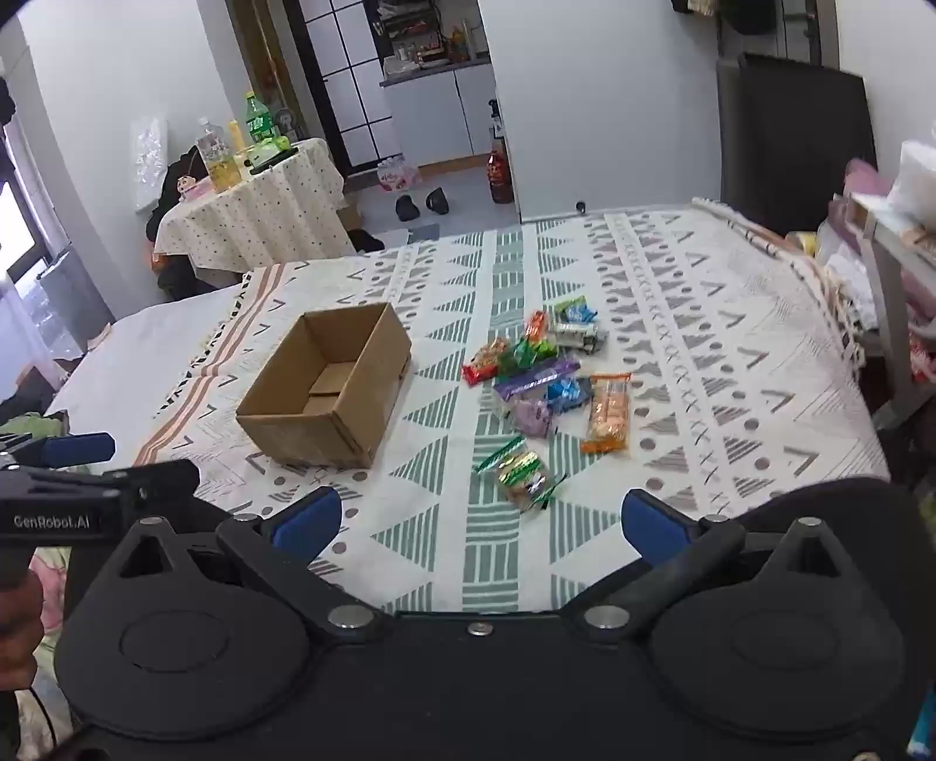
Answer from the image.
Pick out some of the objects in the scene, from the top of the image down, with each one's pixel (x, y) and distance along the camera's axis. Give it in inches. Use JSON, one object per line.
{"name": "green plastic bottle", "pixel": [258, 119], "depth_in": 40.5}
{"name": "black chair", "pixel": [791, 130], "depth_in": 23.6}
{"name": "white plastic bag", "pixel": [148, 134], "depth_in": 52.1}
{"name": "clear bottle", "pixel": [223, 171], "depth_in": 36.5}
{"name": "white plastic bag", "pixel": [393, 174], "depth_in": 103.1}
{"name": "red fire extinguisher", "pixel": [499, 174], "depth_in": 80.7}
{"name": "black shoe", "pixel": [436, 201], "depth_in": 86.2}
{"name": "black shoe", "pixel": [406, 211], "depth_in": 88.8}
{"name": "cardboard box", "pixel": [348, 212], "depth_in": 87.1}
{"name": "black shoe", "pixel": [361, 240], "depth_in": 74.7}
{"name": "blue snack packet", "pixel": [579, 313], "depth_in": 23.8}
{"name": "red snack packet", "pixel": [537, 326], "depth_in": 23.5}
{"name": "green snack packet", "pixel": [544, 349], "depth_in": 21.2}
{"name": "purple snack packet", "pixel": [543, 374], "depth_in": 20.1}
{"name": "cardboard box", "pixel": [327, 394], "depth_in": 23.7}
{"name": "blue snack packet", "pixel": [564, 394], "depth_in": 18.6}
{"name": "purple snack packet", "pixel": [532, 418], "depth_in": 18.4}
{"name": "orange snack packet", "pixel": [609, 424], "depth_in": 17.3}

